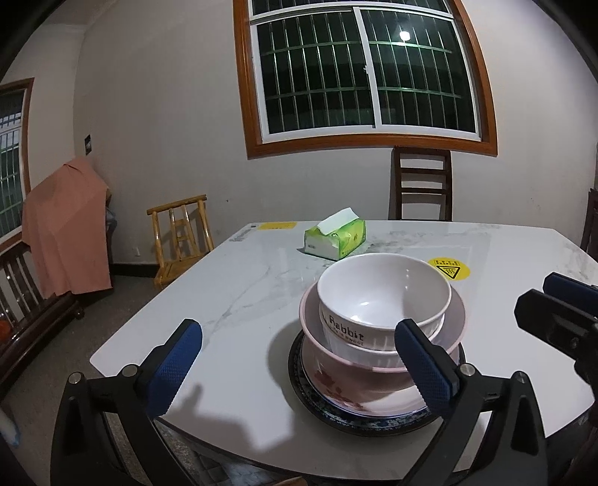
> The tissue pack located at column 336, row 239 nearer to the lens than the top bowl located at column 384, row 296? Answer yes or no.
No
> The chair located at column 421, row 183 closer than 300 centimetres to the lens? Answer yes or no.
Yes
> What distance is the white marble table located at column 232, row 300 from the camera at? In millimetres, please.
404 millimetres
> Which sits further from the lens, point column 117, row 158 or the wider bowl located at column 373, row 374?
Point column 117, row 158
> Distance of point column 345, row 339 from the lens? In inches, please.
6.2 inches
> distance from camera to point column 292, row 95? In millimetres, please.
1224 millimetres
